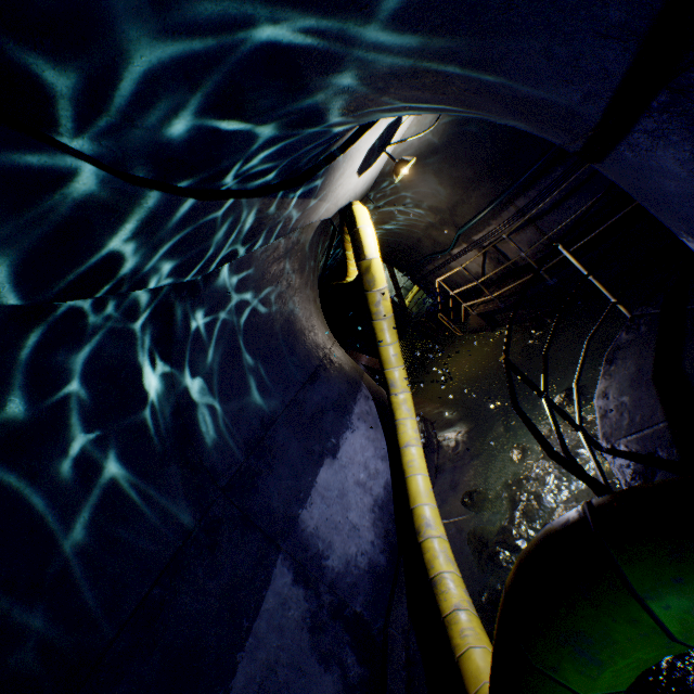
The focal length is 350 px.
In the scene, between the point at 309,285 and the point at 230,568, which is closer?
the point at 230,568

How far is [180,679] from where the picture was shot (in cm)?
252

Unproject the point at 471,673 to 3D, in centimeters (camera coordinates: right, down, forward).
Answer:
(105, 276, 293)

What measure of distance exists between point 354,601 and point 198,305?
3.80 meters

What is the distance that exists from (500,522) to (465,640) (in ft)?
5.46

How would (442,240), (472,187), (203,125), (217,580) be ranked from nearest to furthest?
1. (203,125)
2. (217,580)
3. (472,187)
4. (442,240)

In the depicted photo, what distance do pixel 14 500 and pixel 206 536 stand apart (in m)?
1.70

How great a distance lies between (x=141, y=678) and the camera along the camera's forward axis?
2359 mm

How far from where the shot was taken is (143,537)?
2850 mm

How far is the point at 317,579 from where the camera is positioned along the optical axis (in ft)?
13.0

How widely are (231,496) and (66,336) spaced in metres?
2.43

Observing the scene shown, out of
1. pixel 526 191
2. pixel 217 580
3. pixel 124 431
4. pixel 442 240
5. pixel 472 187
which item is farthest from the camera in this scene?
pixel 442 240

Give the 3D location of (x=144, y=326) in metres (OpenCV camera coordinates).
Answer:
(-1.71, -0.17, 2.93)

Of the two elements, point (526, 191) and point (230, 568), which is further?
point (526, 191)

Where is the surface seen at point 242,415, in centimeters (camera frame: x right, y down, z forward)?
(-132, 87, 437)

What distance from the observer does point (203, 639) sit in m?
2.79

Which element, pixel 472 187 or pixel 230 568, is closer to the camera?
pixel 230 568

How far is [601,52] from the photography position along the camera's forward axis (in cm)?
129

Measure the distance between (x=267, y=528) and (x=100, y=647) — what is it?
71.0 inches

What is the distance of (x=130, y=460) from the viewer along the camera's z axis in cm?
292

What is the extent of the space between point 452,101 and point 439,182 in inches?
251

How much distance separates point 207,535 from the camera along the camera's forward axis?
11.0 ft

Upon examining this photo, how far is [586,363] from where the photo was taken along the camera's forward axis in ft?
18.4
